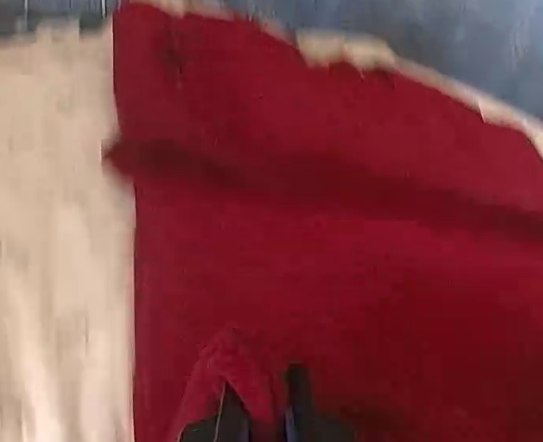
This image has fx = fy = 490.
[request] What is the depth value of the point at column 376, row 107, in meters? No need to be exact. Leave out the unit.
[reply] 0.36
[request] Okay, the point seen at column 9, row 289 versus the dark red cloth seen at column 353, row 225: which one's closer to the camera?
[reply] point seen at column 9, row 289
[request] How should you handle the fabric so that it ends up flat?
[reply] Grip it gently near an edge, lift slowly, and lay it down smoothly so that it doesn't bunch up.
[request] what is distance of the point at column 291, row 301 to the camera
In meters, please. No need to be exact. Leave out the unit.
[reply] 0.22
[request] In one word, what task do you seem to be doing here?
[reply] Folding
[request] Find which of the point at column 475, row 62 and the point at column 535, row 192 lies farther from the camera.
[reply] point at column 475, row 62
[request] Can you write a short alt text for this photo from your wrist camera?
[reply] A gripper at the bottom edge holds up a fold of dark red fabric, which lies over a pale surface.
